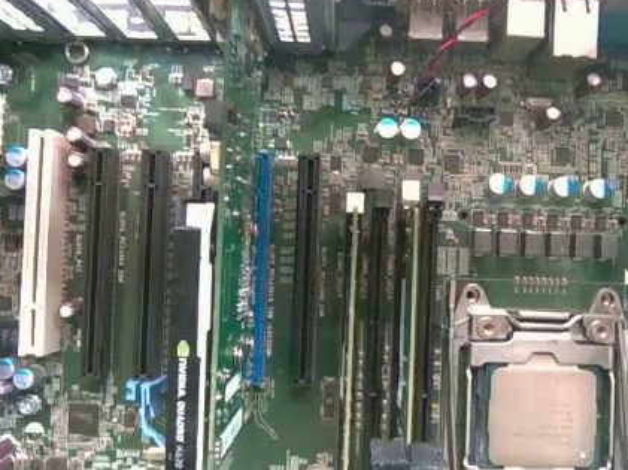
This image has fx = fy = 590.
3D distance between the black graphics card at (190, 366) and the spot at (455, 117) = 14.3 centimetres.
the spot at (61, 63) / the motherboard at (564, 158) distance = 20.9 centimetres.
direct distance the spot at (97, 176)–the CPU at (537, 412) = 19.6 centimetres.
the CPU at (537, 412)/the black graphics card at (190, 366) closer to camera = The black graphics card.
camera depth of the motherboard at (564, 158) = 23.5 centimetres.
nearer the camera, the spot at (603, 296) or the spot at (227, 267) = The spot at (227, 267).
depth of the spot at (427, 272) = 23.5 centimetres.
